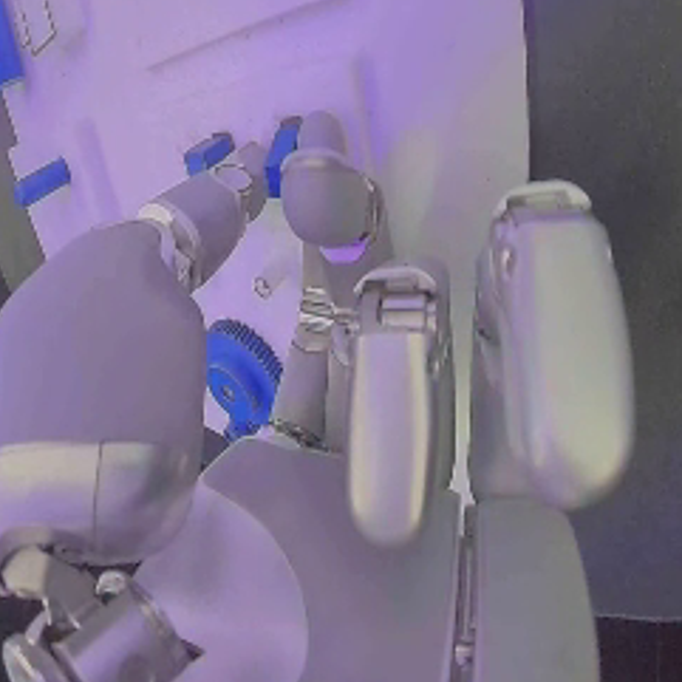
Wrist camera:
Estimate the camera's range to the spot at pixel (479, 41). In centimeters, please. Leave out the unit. 9.7
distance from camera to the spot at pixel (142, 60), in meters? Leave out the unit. 0.138
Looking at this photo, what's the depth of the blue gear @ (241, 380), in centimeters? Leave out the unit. 21.3
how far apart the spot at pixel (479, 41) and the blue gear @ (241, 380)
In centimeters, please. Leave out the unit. 17.5
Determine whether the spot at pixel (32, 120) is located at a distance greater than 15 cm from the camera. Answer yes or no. yes
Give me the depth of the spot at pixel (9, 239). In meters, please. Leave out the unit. 0.385
